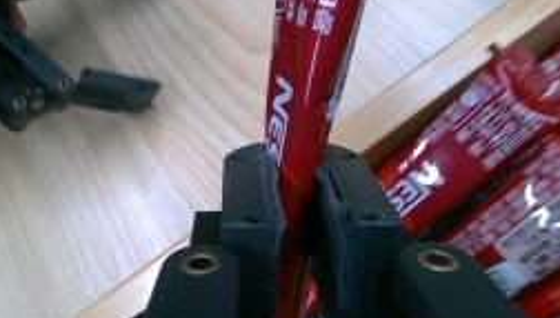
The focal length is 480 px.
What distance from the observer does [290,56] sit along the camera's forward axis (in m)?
0.084

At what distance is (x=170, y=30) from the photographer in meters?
0.273

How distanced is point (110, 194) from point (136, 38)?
0.095m

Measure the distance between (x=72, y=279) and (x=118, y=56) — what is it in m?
0.126

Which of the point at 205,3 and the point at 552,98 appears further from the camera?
the point at 205,3

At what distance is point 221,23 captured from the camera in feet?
0.872

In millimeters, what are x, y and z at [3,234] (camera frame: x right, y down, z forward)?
(-147, 40, 247)

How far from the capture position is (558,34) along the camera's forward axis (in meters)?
0.161

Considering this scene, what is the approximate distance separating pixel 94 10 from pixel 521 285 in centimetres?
27.2

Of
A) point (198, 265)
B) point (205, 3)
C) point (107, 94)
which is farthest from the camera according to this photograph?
point (205, 3)

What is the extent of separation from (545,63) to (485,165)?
0.050 metres

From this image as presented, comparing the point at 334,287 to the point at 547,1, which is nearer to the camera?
the point at 334,287

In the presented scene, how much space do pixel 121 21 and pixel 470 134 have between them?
0.221m

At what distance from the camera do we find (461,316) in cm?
6.0

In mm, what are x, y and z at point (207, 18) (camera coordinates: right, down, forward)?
(-41, -79, 269)

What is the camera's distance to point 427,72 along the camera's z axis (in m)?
0.146

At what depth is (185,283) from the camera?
0.065 metres

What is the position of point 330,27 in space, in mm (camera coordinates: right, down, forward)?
(8, -21, 78)

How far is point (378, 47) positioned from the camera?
23.9 cm

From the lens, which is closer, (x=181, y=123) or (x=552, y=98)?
(x=552, y=98)

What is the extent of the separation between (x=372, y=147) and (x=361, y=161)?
0.156 ft

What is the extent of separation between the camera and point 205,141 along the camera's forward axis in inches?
9.48

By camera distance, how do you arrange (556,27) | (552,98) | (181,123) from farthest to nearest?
(181,123) > (556,27) > (552,98)
